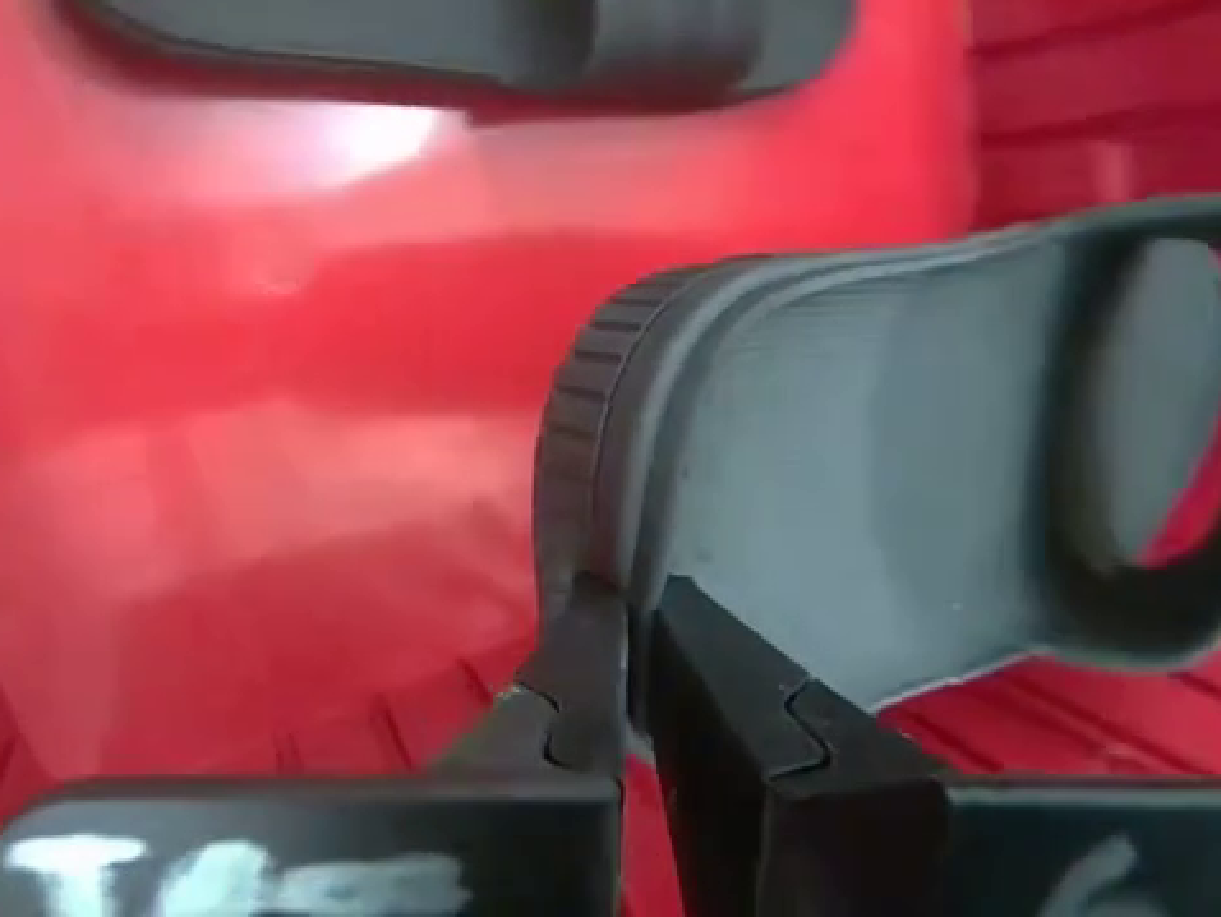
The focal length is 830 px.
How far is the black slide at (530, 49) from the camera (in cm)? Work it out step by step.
Physical size ≈ 21.6 cm
Edges: (154, 49), (836, 49)
Apparent size = 836 - 154 = 682 px
Distance from the camera = focal length · physical size / apparent size = 830 · 21.6 / 682 = 26.3 cm
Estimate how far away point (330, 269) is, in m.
0.260
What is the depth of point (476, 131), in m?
0.271
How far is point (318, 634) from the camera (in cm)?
27.9
